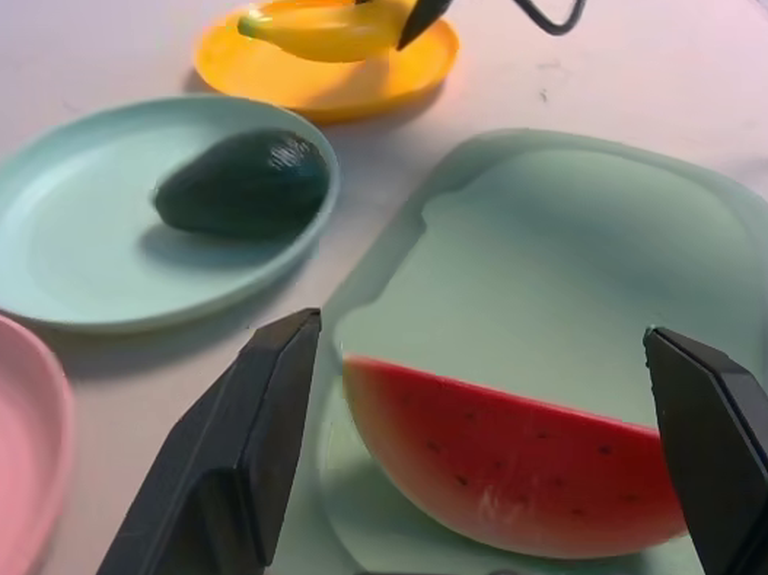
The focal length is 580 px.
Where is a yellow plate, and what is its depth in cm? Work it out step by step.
Pixel: (239, 66)
Edges: (195, 63), (445, 74)
Size in pixels = sqrt((445 - 195)^2 + (74 - 63)^2) = 250 px
True size ≈ 18.5 cm
Depth = focal length * true size / size in pixels = 580 * 18.5 / 250 = 42.9 cm
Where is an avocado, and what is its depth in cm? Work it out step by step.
Pixel: (258, 185)
Edges: (241, 133), (241, 238)
Size in pixels = 238 - 133 = 105 px
True size ≈ 5.5 cm
Depth = focal length * true size / size in pixels = 580 * 5.5 / 105 = 30.4 cm
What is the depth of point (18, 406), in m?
0.248
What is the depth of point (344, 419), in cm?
24.2
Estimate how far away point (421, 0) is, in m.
0.379
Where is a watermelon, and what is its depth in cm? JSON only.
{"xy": [528, 476], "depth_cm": 17.8}
